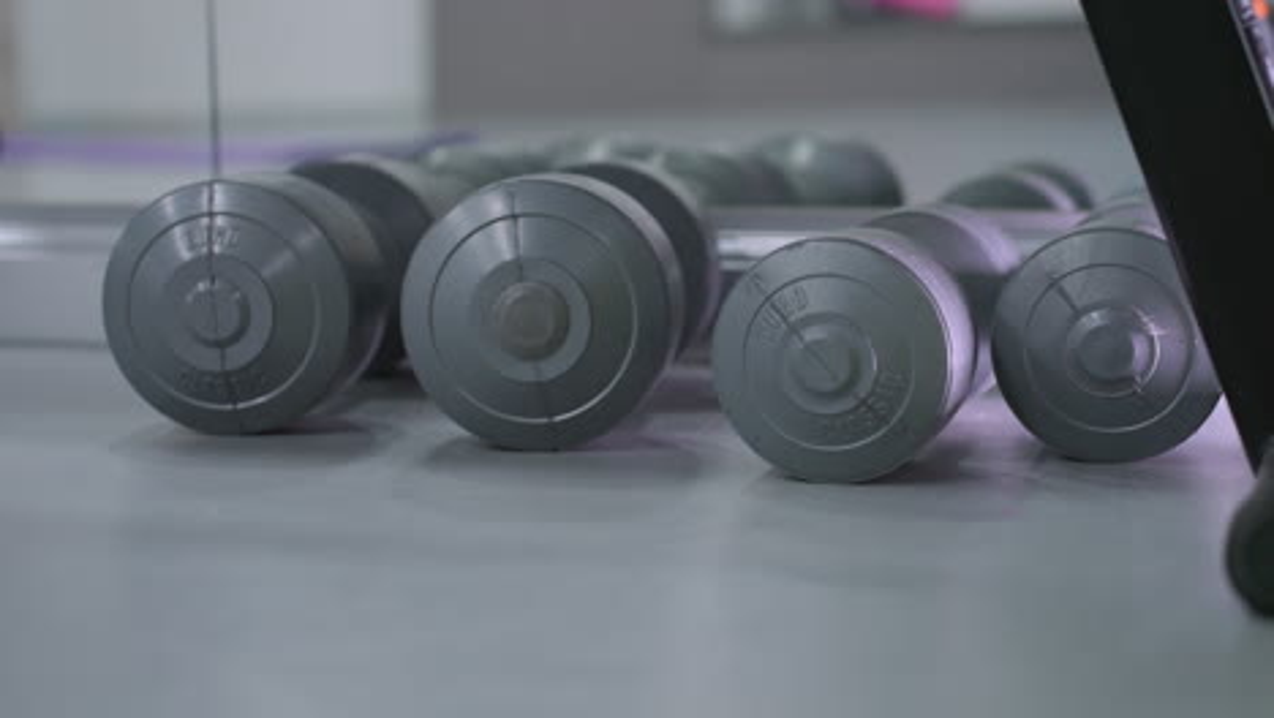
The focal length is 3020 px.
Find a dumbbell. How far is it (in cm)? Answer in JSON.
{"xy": [265, 289], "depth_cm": 218.1}
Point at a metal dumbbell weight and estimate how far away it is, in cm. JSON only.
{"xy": [559, 303], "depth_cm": 213.4}
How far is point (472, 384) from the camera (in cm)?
216.6
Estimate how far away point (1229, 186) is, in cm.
190.0
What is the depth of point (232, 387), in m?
2.206
